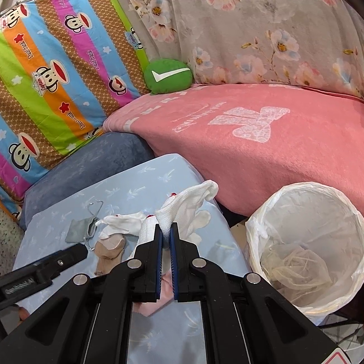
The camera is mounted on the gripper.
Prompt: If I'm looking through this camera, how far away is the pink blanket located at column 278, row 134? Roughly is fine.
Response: 39 centimeters

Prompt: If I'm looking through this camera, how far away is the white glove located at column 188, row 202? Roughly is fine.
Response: 15 centimeters

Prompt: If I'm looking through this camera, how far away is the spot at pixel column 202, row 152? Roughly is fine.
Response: 50 centimeters

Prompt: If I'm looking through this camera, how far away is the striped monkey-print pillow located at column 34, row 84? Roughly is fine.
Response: 56 centimeters

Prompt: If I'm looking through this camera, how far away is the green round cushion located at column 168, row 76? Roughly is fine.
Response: 106 centimeters

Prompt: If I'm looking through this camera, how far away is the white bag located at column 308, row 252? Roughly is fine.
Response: 32 centimeters

